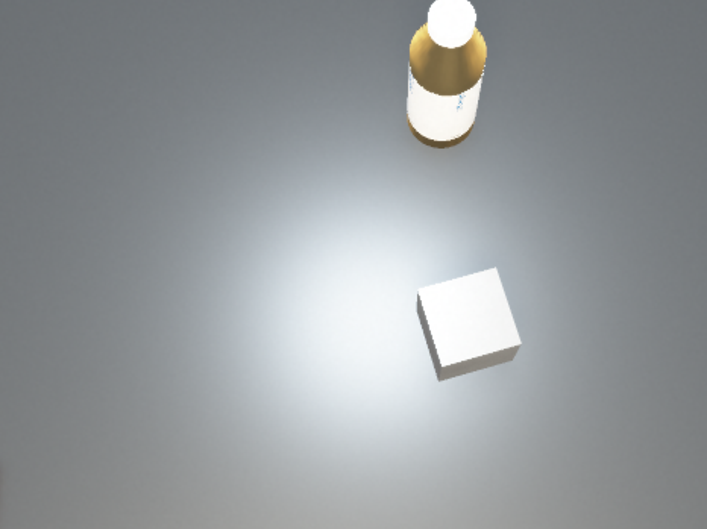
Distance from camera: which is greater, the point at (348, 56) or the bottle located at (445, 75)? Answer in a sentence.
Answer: The more distant is the point at (348, 56).
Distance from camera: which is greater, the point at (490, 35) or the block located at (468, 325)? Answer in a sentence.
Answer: The more distant is the point at (490, 35).
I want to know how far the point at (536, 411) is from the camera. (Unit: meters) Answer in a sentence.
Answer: The depth is 0.801 m.
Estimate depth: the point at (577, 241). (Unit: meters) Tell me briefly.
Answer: Roughly 0.836 m.
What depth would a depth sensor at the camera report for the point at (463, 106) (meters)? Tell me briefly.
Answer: Depth: 0.795 m.
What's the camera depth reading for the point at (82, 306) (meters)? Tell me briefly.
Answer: Estimated at 0.833 m.
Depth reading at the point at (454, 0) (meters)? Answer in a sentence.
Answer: It's roughly 0.720 m from the lens.
